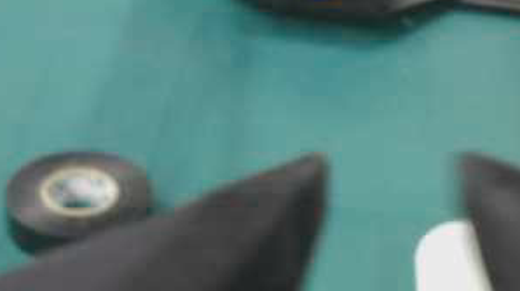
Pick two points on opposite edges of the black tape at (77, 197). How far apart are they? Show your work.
True size ≈ 7.3 cm
Edge pixels: (6, 216), (144, 169)
Size in the image = √((144 - 6)² + (216 - 169)²) = 146 px
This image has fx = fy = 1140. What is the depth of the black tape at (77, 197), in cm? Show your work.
Distance = focal length · true size / size in the image = 1140 · 7.3 / 146 = 57.0 cm
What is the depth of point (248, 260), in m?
0.12
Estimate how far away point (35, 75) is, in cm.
66.2
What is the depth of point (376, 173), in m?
0.63
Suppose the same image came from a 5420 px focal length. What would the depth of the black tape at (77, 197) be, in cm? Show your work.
Distance = focal length · true size / size in the image = 5420 · 7.3 / 146 = 271.0 cm
